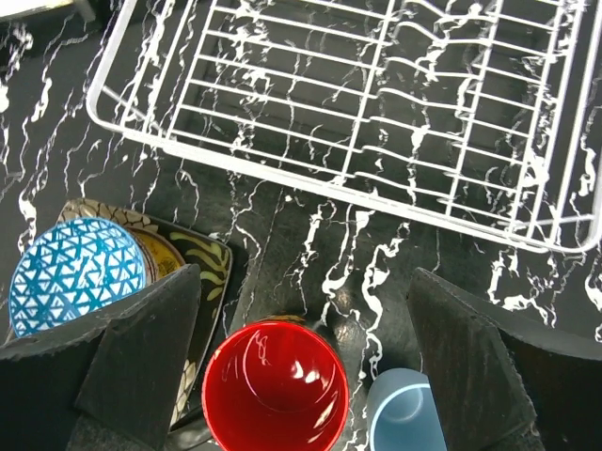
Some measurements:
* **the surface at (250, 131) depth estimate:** 40 cm
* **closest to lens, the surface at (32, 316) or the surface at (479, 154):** the surface at (32, 316)
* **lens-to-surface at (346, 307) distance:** 37 cm
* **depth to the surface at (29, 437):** 6 cm
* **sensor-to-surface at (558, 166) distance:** 38 cm
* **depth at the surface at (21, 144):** 42 cm
